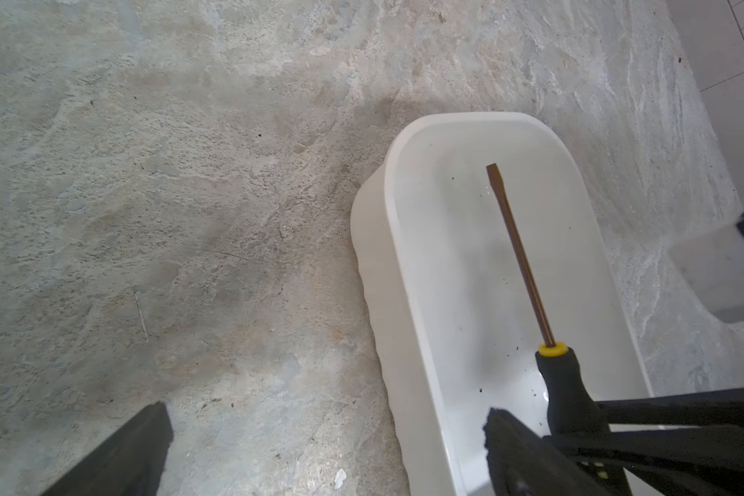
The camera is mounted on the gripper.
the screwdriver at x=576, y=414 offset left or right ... Right by 12.9 cm
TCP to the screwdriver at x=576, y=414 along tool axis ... 5.3 cm
